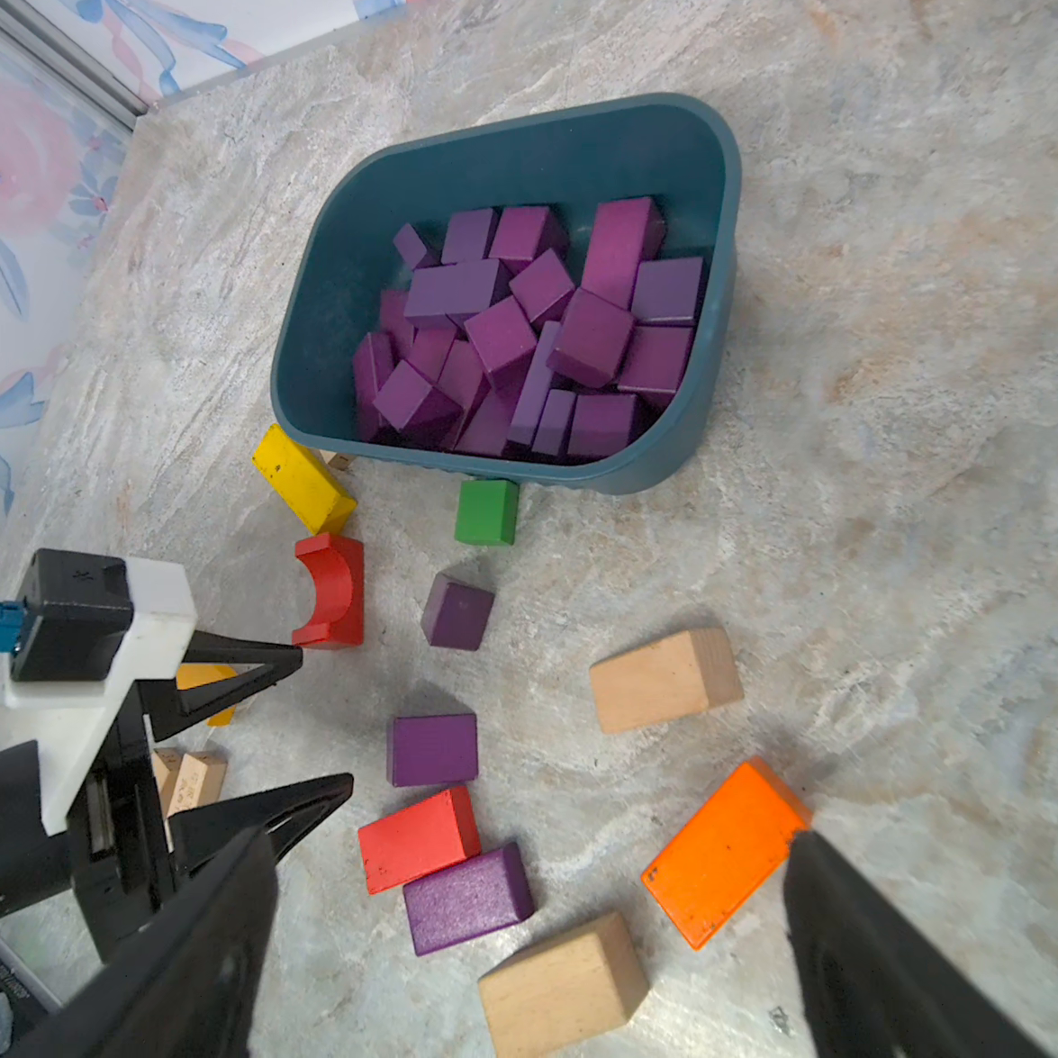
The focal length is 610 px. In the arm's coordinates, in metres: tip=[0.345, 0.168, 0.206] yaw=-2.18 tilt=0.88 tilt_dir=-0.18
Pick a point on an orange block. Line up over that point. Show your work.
Orange block: pixel (728, 845)
Going straight down, the gripper lands at: (733, 783)
Error right in the picture ≈ -0.004 m
Error up in the picture ≈ -0.021 m
Picture right, in the arm's axes = (cos(yaw), sin(yaw)) = (cos(-2.18), sin(-2.18)) = (-0.572, -0.820)
Picture up, in the arm's axes = (-sin(yaw), cos(yaw)) = (0.820, -0.572)
Move = error right × picture right + error up × picture up = -0.004 × (-0.572, -0.820) + (-0.021) × (0.820, -0.572) = (-0.015, 0.015) m
Goal = tip + move = (0.345, 0.168) + (-0.015, 0.015) = (0.330, 0.183) m
Distance to move = √((-0.015)² + 0.015²) = 0.021 m
Already lined up (within 0.02 m)? 0.021 ≥ 0.02, so no
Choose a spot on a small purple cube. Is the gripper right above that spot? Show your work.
Small purple cube: pixel (465, 902)
Going straight down, the gripper lands at: (733, 783)
Error right in the picture ≈ -0.130 m
Error up in the picture ≈ -0.055 m
Picture right, in the arm's axes = (cos(yaw), sin(yaw)) = (cos(-2.18), sin(-2.18)) = (-0.572, -0.820)
Picture up, in the arm's axes = (-sin(yaw), cos(yaw)) = (0.820, -0.572)
Move = error right × picture right + error up × picture up = -0.130 × (-0.572, -0.820) + (-0.055) × (0.820, -0.572) = (0.029, 0.138) m
Goal = tip + move = (0.345, 0.168) + (0.029, 0.138) = (0.374, 0.306) m
Distance to move = √(0.029² + 0.138²) = 0.141 m
Lined up (within 0.02 m)? 0.141 ≥ 0.02, so no
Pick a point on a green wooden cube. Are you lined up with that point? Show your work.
Green wooden cube: pixel (488, 497)
Going straight down, the gripper lands at: (733, 783)
Error right in the picture ≈ -0.120 m
Error up in the picture ≈ 0.128 m
Picture right, in the arm's axes = (cos(yaw), sin(yaw)) = (cos(-2.18), sin(-2.18)) = (-0.572, -0.820)
Picture up, in the arm's axes = (-sin(yaw), cos(yaw)) = (0.820, -0.572)
Move = error right × picture right + error up × picture up = -0.120 × (-0.572, -0.820) + 0.128 × (0.820, -0.572) = (0.174, 0.025) m
Goal = tip + move = (0.345, 0.168) + (0.174, 0.025) = (0.519, 0.193) m
Distance to move = √(0.174² + 0.025²) = 0.176 m
Lined up (within 0.02 m)? 0.176 ≥ 0.02, so no
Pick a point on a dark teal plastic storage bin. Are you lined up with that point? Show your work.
Dark teal plastic storage bin: pixel (650, 144)
Going straight down, the gripper lands at: (733, 783)
Error right in the picture ≈ -0.006 m
Error up in the picture ≈ 0.250 m
Picture right, in the arm's axes = (cos(yaw), sin(yaw)) = (cos(-2.18), sin(-2.18)) = (-0.572, -0.820)
Picture up, in the arm's axes = (-sin(yaw), cos(yaw)) = (0.820, -0.572)
Move = error right × picture right + error up × picture up = -0.006 × (-0.572, -0.820) + 0.250 × (0.820, -0.572) = (0.208, -0.138) m
Goal = tip + move = (0.345, 0.168) + (0.208, -0.138) = (0.553, 0.030) m
Distance to move = √(0.208² + (-0.138)²) = 0.250 m
Lined up (within 0.02 m)? 0.250 ≥ 0.02, so no
